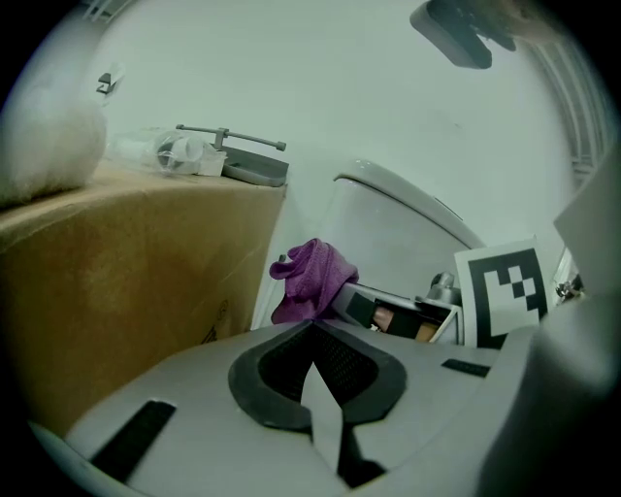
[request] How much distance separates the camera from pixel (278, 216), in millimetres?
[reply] 379
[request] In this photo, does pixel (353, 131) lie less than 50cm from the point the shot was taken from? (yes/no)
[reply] Yes
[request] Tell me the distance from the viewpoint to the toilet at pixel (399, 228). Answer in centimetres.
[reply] 16.2
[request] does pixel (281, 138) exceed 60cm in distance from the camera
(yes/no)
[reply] No
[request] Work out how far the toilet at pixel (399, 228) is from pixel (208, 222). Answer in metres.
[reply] 0.200
